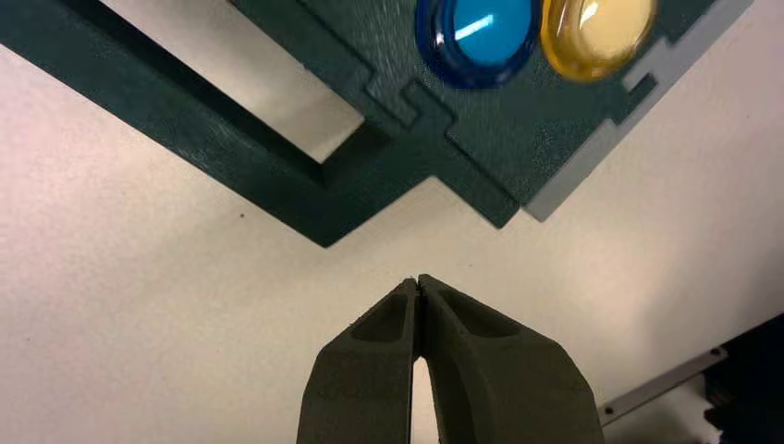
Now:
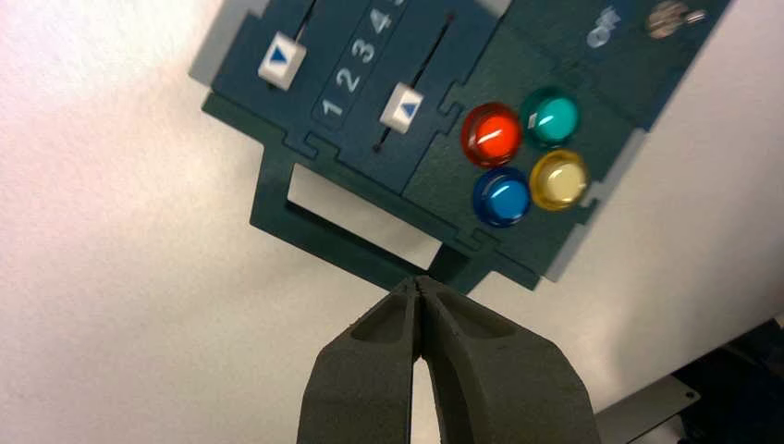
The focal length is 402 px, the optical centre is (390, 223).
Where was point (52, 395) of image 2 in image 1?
out of view
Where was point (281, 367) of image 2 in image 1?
[235, 372]
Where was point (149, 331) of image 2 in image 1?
[37, 343]
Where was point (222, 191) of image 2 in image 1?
[102, 141]
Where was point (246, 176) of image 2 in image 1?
hidden
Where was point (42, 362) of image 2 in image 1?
out of view
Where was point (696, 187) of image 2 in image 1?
out of view
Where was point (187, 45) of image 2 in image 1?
out of view
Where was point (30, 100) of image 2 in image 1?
out of view
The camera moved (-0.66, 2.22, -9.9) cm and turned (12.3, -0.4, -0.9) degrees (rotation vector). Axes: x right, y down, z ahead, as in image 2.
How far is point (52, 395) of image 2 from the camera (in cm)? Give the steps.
In image 1: out of view, so can't triangulate
Estimated depth ≈ 27.9 cm
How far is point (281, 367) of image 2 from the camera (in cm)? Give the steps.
In image 1: (235, 372)
Lens distortion: small
Without the rotation = (235, 372) rotated by (-12.3, 0.4, 0.9) degrees = (218, 477)
Disparity in y = 477 − 367 = 110 px
Pixels from centre = 477 − 223 = 254 px
Depth = (focal length × move down − pixels from centre × move ahead) / disparity = (402 × 2.22 − 254 × (-9.9)) / 110 = (892.44 − (-2514.6)) / 110 = 3407.04 / 110 = 31.0 cm
